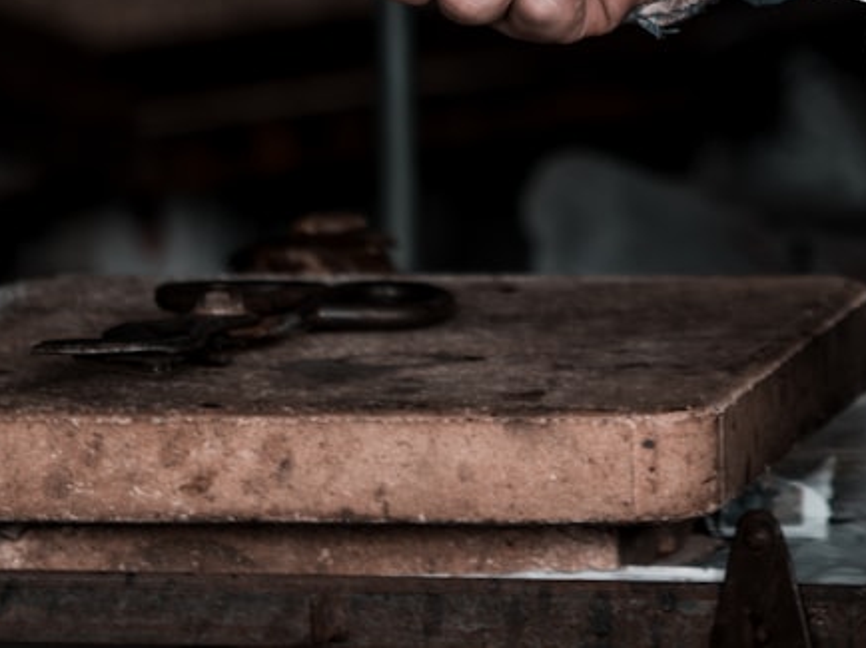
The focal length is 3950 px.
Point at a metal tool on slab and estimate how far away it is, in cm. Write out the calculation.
Location: (254, 320)
Opposite edges: (34, 347), (449, 296)
Span in pixels = √((449 − 34)² + (347 − 296)²) = 418 px
Actual span ≈ 13.7 cm
Distance = focal length × actual span / span in pixels = 3950 × 13.7 / 418 = 129.5 cm
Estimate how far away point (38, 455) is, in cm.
116.5
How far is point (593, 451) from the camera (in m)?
1.150
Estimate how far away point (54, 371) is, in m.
1.226
